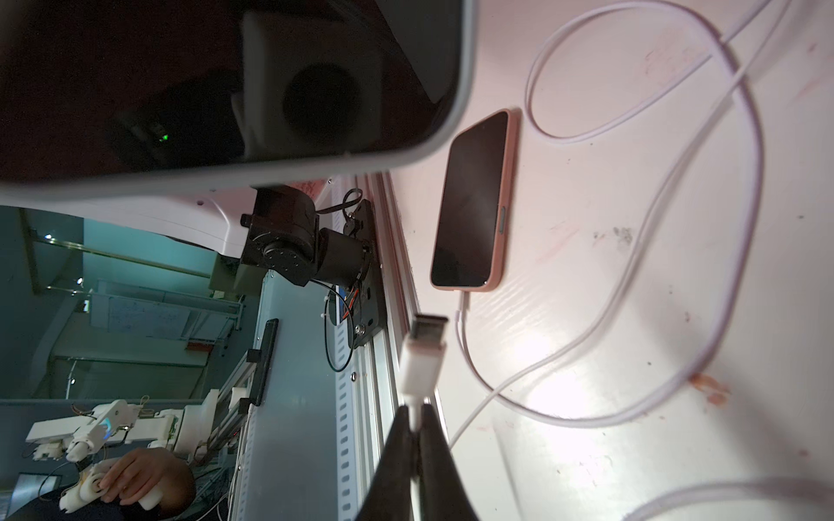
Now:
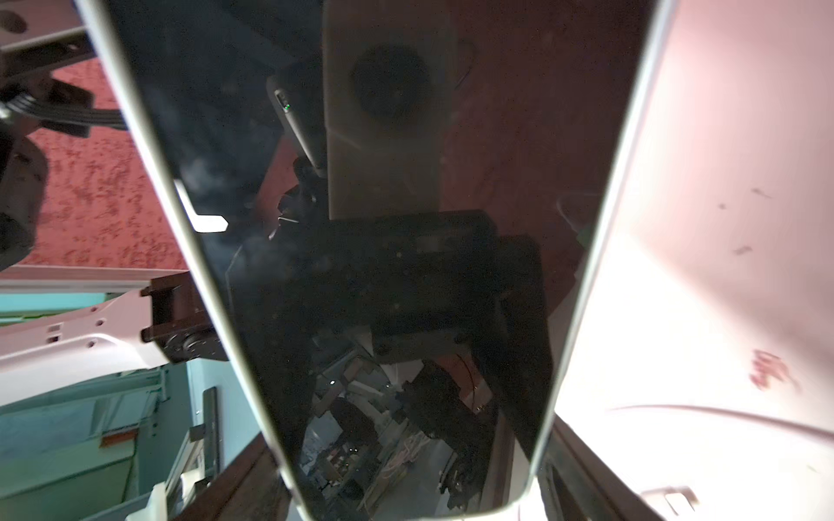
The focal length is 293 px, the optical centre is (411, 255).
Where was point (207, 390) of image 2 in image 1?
[270, 321]
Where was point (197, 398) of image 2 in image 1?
[261, 326]
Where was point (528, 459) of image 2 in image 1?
moved
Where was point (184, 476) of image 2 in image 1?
[234, 389]
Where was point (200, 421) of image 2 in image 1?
[258, 346]
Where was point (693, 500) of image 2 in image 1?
out of view
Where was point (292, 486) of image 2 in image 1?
moved
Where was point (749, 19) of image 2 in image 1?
out of view
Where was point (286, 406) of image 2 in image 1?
moved
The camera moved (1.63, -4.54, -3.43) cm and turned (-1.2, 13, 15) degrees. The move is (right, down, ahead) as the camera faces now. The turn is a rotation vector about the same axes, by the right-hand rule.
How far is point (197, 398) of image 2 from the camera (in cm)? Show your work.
In image 1: (261, 326)
Lens distortion: small, but non-square pixels can throw off triangulation
Estimated depth ≈ 70.0 cm
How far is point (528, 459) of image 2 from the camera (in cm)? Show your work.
In image 1: it moved, so can't triangulate
Estimated depth ≈ 7.8 cm
